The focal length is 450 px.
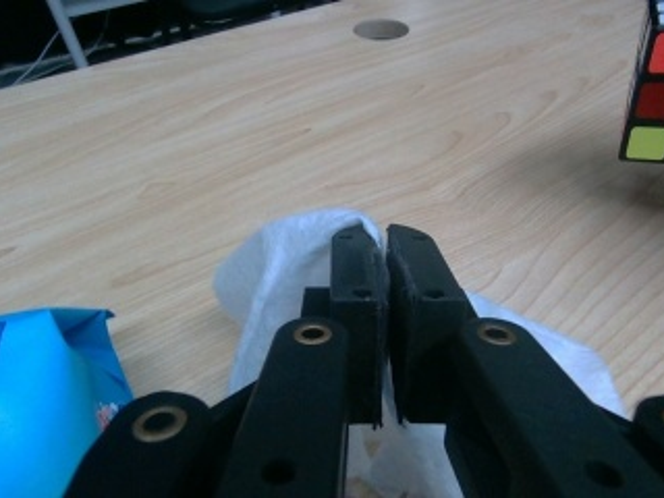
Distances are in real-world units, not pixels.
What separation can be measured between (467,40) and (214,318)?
326 mm

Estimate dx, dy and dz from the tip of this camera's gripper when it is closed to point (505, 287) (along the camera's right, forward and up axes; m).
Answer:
(0.065, 0.084, -0.010)

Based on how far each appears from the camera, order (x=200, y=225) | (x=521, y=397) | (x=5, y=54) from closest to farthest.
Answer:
(x=521, y=397) → (x=200, y=225) → (x=5, y=54)

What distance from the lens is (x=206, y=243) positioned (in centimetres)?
22.2

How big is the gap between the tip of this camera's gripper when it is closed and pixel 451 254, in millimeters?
109

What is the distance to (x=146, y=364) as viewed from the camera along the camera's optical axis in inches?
6.94

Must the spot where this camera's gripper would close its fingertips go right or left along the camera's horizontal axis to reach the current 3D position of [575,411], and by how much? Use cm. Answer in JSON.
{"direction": "right", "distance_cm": 1.9}

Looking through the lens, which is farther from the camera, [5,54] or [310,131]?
[5,54]

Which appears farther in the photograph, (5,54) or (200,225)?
(5,54)

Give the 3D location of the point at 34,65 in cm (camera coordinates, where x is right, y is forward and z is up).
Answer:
(-115.9, 173.9, 71.6)

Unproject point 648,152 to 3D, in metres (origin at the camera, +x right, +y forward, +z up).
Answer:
(0.134, 0.188, 0.041)

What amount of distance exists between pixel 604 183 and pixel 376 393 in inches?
8.83

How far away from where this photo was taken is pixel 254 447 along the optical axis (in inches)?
1.99

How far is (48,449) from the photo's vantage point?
0.101 meters

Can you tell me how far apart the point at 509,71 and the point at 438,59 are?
0.180ft

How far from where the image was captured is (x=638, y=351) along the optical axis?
6.78 inches

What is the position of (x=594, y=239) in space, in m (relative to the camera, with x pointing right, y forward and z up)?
(0.126, 0.214, 0.005)

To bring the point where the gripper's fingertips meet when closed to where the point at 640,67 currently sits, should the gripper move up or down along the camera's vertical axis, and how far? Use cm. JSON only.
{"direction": "up", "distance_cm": 7.9}

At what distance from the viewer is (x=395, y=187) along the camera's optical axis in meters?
0.247

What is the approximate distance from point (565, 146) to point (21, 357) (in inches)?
11.12

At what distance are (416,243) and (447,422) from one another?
3.8 cm

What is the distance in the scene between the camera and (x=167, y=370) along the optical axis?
17.4cm

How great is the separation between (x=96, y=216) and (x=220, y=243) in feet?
0.244

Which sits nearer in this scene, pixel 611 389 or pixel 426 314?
pixel 426 314

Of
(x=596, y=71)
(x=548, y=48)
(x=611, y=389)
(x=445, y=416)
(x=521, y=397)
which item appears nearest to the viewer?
(x=521, y=397)

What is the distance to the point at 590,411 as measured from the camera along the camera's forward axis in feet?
0.180

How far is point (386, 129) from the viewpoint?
288 millimetres
